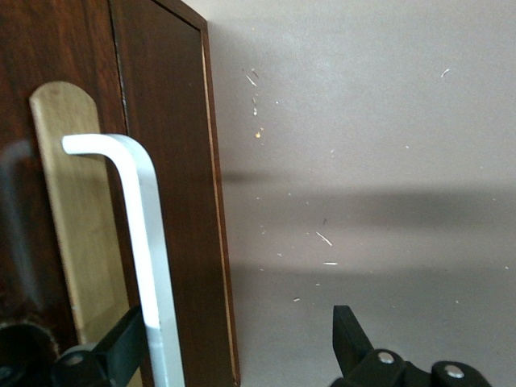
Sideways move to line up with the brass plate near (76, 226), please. left 6.5 centimetres
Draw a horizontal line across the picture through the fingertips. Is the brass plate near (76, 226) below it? no
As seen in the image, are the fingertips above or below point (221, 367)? above
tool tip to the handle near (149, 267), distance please about 6.5 centimetres
